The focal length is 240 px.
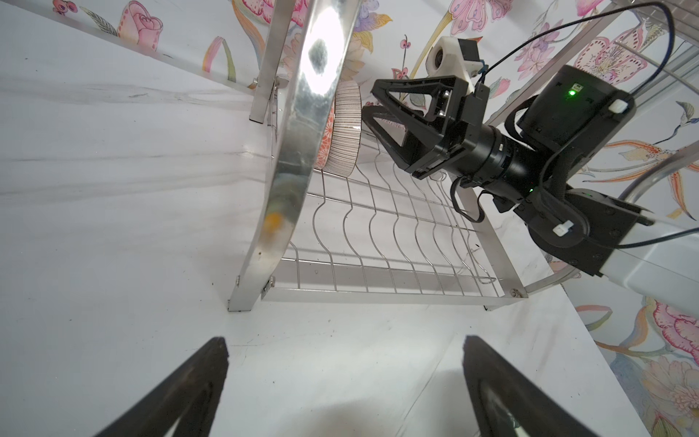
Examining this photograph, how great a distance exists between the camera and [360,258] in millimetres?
313

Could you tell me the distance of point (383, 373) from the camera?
26.0cm

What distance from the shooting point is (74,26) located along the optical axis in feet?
1.064

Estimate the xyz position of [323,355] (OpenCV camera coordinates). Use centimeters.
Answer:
(-2.3, 13.1, 24.0)

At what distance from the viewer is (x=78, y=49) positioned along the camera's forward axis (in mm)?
292

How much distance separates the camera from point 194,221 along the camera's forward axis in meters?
0.250

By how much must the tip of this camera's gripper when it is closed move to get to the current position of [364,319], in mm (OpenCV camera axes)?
(21, 64, 187)

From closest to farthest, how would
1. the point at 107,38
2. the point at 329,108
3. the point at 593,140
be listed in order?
the point at 329,108 → the point at 593,140 → the point at 107,38

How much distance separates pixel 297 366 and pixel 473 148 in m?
0.243

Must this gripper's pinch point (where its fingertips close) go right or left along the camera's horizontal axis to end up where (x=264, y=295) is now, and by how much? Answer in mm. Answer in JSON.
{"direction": "left", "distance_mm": 65}

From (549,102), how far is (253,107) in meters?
0.346

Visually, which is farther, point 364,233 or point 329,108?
point 364,233

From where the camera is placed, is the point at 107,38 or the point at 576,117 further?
the point at 107,38

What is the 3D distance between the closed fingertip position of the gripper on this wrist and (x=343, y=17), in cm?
12.8

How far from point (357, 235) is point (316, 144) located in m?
0.228

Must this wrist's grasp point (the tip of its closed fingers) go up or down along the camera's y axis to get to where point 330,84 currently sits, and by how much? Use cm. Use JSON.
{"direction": "up", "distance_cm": 10.7}

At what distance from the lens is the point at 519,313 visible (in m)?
0.432

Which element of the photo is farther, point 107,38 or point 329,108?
point 107,38

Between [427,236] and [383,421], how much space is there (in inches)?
10.06

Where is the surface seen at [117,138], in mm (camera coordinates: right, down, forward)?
(-241, -74, 258)

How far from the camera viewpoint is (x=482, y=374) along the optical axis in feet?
0.274

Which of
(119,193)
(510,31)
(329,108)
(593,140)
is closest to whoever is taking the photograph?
(329,108)

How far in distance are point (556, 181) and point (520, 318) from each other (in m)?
0.310

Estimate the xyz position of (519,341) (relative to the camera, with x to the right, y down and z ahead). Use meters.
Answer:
(0.278, 0.192, 0.392)

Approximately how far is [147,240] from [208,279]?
6.2 centimetres

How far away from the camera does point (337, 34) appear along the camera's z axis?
10.6 centimetres

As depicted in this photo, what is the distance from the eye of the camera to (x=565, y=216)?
0.204m
